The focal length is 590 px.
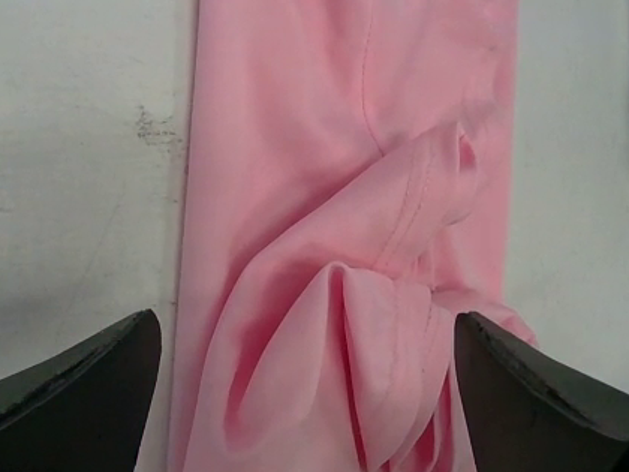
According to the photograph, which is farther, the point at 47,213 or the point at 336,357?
the point at 336,357

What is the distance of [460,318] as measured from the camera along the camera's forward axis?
0.472ft

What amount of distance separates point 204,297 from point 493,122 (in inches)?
6.90

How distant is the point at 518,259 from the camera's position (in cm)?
39.8

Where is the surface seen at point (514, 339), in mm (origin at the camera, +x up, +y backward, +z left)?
(-21, -118, -41)

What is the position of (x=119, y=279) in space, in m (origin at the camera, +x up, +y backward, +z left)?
(-0.016, -0.216, 0.071)

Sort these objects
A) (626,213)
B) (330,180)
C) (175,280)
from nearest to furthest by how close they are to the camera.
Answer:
(175,280)
(330,180)
(626,213)

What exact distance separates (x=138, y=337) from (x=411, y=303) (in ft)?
0.487

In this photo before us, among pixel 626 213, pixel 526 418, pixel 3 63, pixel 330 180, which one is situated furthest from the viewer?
pixel 626 213

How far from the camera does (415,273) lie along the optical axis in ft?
1.022

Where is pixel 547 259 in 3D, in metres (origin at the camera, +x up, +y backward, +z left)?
(-0.018, -0.425, -0.170)

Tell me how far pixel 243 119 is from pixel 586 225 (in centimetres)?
33.1

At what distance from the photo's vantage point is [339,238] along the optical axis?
24.1 centimetres

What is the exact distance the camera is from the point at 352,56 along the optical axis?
0.267 m

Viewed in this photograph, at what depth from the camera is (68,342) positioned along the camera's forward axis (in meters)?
0.205

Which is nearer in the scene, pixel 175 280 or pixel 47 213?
pixel 47 213

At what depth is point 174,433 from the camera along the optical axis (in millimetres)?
231

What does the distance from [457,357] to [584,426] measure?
0.231 feet

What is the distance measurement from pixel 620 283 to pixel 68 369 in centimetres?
51.8

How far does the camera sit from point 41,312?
7.84 inches

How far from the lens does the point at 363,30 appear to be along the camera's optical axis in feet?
0.872

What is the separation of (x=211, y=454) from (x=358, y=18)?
0.634 ft

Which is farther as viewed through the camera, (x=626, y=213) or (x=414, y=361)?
(x=626, y=213)
